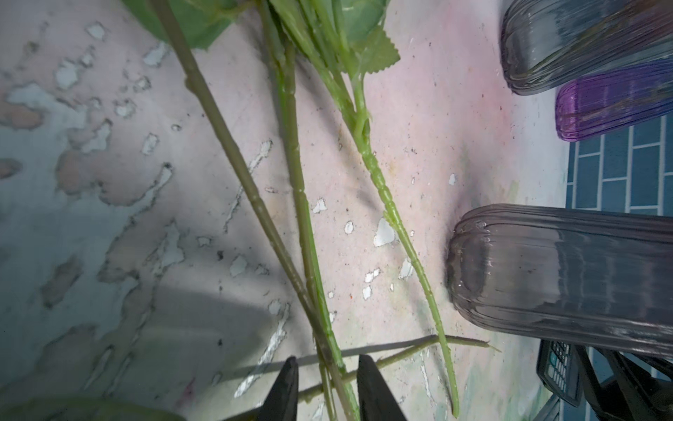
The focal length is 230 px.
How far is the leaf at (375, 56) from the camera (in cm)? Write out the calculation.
Physical size: about 1.5 cm
Edge pixels: (364, 39), (383, 69)
Apparent size = sqrt((383 - 364)^2 + (69 - 39)^2) = 36 px
Depth = focal length * physical size / apparent size = 230 * 1.5 / 36 = 9.6 cm
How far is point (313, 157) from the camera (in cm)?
12.0
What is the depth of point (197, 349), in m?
0.09
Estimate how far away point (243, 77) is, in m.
0.10
